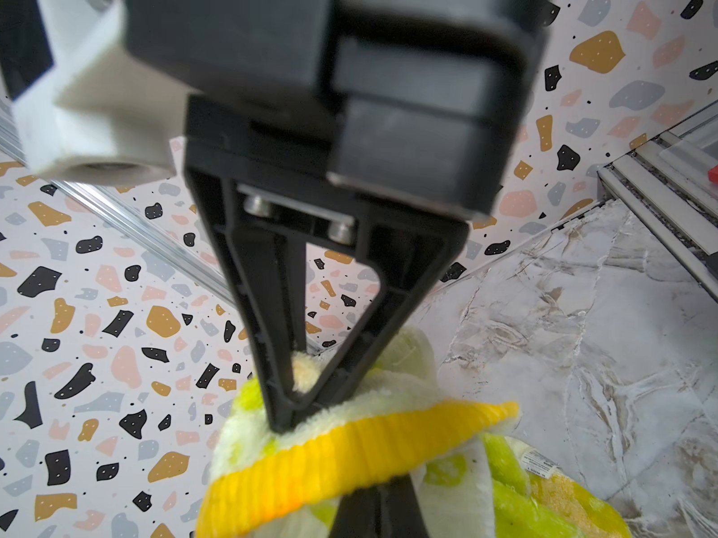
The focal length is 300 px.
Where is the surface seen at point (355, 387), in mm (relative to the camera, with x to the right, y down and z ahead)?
(-1, 31, 84)

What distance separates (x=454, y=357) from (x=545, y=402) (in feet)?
0.465

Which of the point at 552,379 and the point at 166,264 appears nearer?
the point at 552,379

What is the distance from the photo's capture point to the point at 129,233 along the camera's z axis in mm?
641

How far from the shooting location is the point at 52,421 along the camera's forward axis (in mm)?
461

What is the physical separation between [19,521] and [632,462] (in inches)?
28.19

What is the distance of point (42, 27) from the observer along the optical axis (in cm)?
8.1

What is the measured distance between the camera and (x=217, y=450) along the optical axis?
9.1 cm

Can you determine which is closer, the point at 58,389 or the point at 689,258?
the point at 689,258

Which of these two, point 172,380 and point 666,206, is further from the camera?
point 172,380

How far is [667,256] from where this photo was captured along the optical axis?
1.078ft

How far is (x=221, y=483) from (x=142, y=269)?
0.682 m

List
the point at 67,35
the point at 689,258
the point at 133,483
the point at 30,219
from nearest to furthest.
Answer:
the point at 67,35 < the point at 689,258 < the point at 133,483 < the point at 30,219

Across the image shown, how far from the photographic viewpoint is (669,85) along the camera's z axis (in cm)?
39.6

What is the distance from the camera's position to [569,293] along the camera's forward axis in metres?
0.383

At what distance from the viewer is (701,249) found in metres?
0.310

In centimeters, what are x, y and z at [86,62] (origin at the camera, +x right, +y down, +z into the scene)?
(-6.6, -4.7, 7.8)

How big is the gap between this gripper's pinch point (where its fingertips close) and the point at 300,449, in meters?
0.025

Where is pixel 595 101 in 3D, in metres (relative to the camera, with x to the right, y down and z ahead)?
(0.335, -0.222, 0.419)

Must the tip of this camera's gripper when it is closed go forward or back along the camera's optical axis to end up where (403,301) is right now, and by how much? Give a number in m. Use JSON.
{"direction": "back", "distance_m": 0.028}

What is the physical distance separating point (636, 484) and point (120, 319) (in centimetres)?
75.6

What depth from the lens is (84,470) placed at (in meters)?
0.459

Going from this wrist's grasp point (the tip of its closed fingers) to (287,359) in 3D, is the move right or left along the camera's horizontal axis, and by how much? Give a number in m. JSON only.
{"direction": "left", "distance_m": 0.025}

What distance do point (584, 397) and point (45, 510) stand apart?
0.700 meters

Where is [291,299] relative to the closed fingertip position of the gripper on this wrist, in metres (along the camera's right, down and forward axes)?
(-0.025, -0.045, 0.000)

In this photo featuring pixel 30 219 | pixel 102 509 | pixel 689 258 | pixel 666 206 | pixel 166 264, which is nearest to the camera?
pixel 689 258

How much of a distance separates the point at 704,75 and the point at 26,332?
102.3 cm
